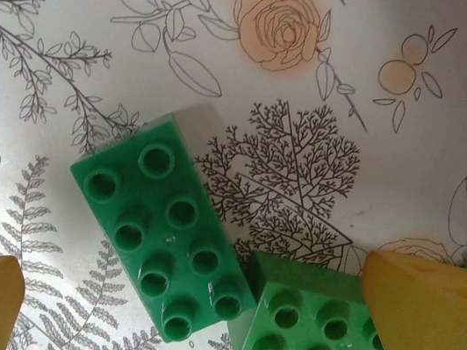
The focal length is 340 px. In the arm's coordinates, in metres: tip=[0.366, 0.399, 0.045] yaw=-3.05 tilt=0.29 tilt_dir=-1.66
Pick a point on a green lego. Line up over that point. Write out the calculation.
Green lego: at (142, 188)
Where the gripper would land: (191, 261)
Gap right in the picture ≈ -0.014 m
Gap up in the picture ≈ 0.022 m
Picture right, in the arm's axes = (cos(yaw), sin(yaw)) = (cos(-3.05), sin(-3.05)) = (-0.996, -0.091)
Picture up, in the arm's axes = (-sin(yaw), cos(yaw)) = (0.091, -0.996)
Move = gap right × picture right + gap up × picture up = -0.014 × (-0.996, -0.091) + 0.022 × (0.091, -0.996) = (0.016, -0.021) m
New position = tip + move = (0.366, 0.399) + (0.016, -0.021) = (0.382, 0.378) m
Distance to move = √(0.016² + (-0.021)²) = 0.026 m
Lined up already (within 0.02 m)? 0.026 ≥ 0.02, so no
